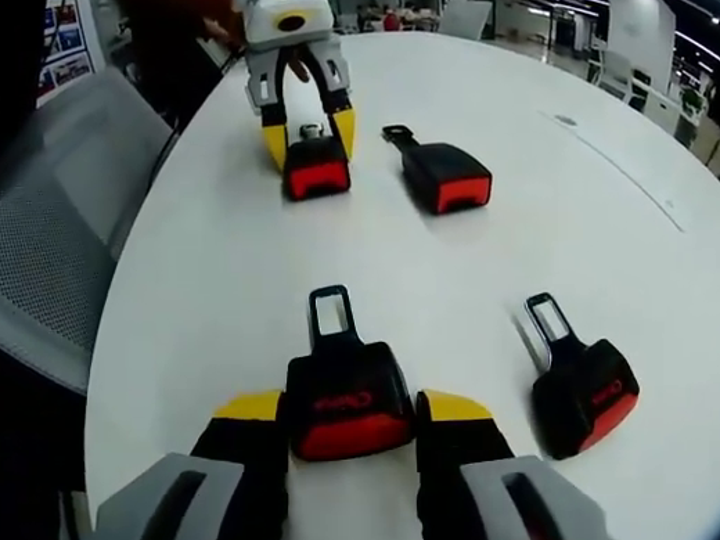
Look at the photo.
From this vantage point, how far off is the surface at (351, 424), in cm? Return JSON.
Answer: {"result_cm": 10}
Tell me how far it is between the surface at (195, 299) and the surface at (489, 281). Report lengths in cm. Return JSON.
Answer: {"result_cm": 19}
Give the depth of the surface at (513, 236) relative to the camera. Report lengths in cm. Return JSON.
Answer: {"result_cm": 19}
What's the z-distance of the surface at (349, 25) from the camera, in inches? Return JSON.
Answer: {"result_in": 157}
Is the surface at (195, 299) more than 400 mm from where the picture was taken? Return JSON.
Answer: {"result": false}
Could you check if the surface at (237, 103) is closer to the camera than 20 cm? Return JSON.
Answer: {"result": false}
